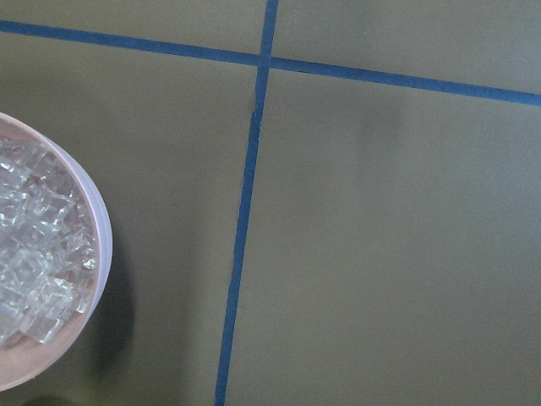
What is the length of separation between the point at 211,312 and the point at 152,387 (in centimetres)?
9.2

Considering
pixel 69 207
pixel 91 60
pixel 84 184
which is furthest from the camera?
pixel 91 60

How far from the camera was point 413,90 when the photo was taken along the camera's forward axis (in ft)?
1.166

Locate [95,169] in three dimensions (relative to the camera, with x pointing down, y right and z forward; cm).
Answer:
(-2.9, -16.0, 35.6)

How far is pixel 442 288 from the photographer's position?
0.367 meters

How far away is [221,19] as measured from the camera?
34.9 cm

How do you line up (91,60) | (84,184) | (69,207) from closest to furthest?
(84,184) < (69,207) < (91,60)

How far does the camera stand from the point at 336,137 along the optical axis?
35.7cm

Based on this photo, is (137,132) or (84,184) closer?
(84,184)

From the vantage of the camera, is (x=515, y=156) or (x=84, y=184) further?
(x=515, y=156)

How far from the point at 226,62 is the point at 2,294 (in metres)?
0.264

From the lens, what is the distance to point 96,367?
367mm

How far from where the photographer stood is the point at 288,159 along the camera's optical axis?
0.358m

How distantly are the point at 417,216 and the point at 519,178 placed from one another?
10.1 centimetres

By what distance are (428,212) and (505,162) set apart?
84mm

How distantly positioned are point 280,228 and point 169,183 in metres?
0.110

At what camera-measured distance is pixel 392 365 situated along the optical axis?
37.1 centimetres

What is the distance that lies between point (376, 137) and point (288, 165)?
0.084 metres

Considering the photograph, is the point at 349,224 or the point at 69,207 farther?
the point at 349,224

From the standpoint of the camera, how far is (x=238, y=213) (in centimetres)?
36.0

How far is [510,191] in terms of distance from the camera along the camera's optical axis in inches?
14.26

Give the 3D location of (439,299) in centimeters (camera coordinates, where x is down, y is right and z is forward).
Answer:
(9.2, 15.8, 36.8)

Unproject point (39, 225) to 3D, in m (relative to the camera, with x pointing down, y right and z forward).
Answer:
(0.018, -0.178, 0.300)
